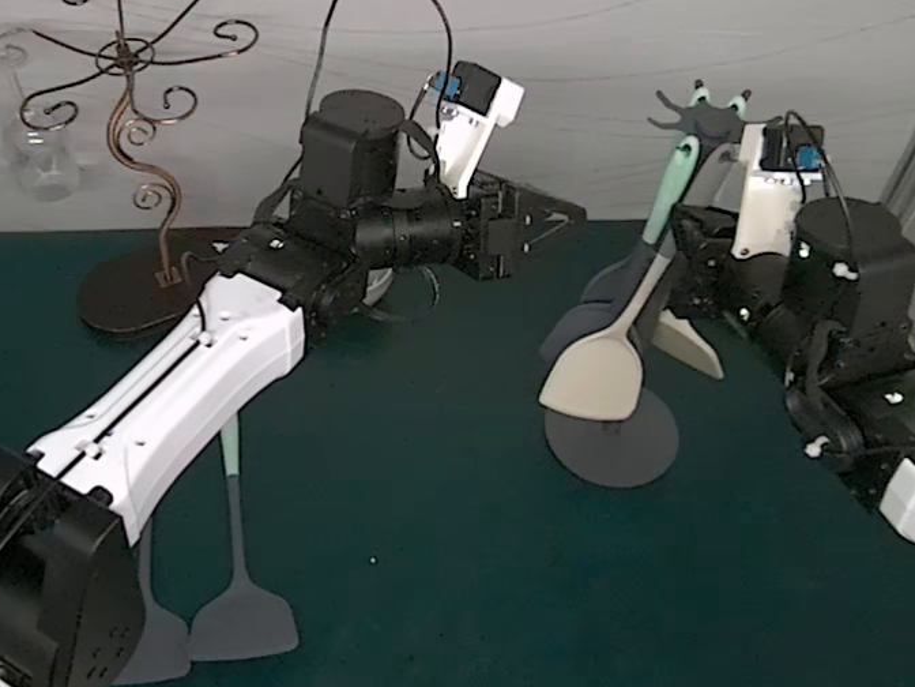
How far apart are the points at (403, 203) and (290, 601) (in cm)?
41.1
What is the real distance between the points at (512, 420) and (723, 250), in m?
0.418
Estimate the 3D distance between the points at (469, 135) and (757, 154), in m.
0.196
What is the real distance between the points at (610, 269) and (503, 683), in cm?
39.4
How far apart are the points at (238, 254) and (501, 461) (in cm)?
48.3
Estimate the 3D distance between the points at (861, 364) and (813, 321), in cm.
3.7
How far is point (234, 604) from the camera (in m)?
0.915
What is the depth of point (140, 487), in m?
0.525
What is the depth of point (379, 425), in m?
1.049
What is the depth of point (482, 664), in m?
0.893
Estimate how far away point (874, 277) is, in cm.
54.8
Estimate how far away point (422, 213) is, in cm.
70.3
